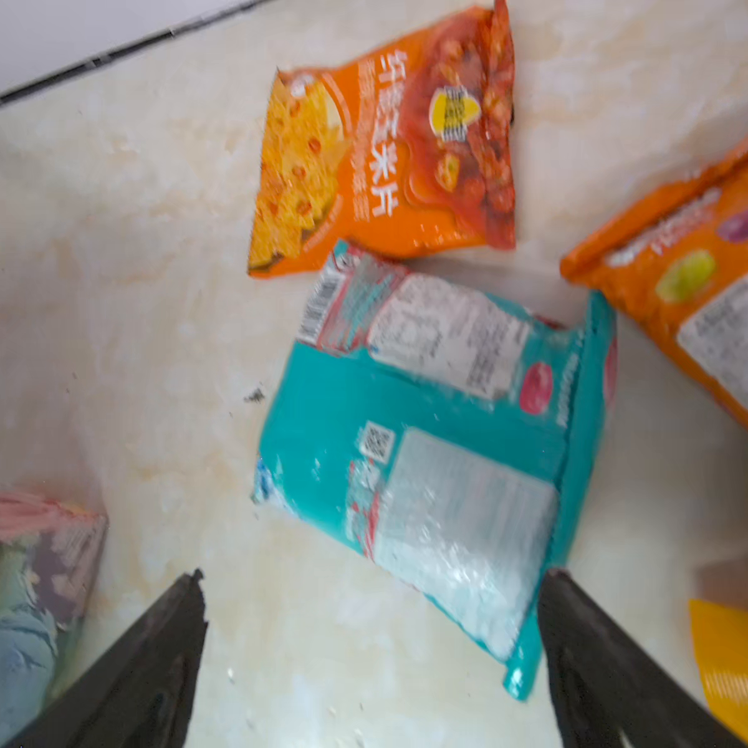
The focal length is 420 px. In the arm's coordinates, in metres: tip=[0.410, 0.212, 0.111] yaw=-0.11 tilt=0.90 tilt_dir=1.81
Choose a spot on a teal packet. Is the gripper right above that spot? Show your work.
Teal packet: pixel (432, 432)
Spot straight below the gripper: (435, 567)
Offset right in the picture ≈ 0.004 m
Offset up in the picture ≈ 0.044 m
Picture right, in the arm's axes = (cos(yaw), sin(yaw)) = (cos(-0.11), sin(-0.11)) = (0.994, -0.110)
Picture up, in the arm's axes = (-sin(yaw), cos(yaw)) = (0.110, 0.994)
Move = offset right × picture right + offset up × picture up = 0.004 × (0.994, -0.110) + 0.044 × (0.110, 0.994) = (0.009, 0.043) m
Target = tip + move = (0.410, 0.212) + (0.009, 0.043) = (0.419, 0.255) m
Distance to move = √(0.009² + 0.043²) = 0.044 m
Lined up (within 0.02 m)? 0.044 ≥ 0.02, so no
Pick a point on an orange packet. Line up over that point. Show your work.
Orange packet: pixel (387, 133)
Spot straight below the gripper: (435, 567)
Offset right in the picture ≈ -0.013 m
Offset up in the picture ≈ 0.192 m
Picture right, in the arm's axes = (cos(yaw), sin(yaw)) = (cos(-0.11), sin(-0.11)) = (0.994, -0.110)
Picture up, in the arm's axes = (-sin(yaw), cos(yaw)) = (0.110, 0.994)
Move = offset right × picture right + offset up × picture up = -0.013 × (0.994, -0.110) + 0.192 × (0.110, 0.994) = (0.008, 0.192) m
Target = tip + move = (0.410, 0.212) + (0.008, 0.192) = (0.418, 0.404) m
Distance to move = √(0.008² + 0.192²) = 0.192 m
Lined up already (within 0.02 m)? 0.192 ≥ 0.02, so no
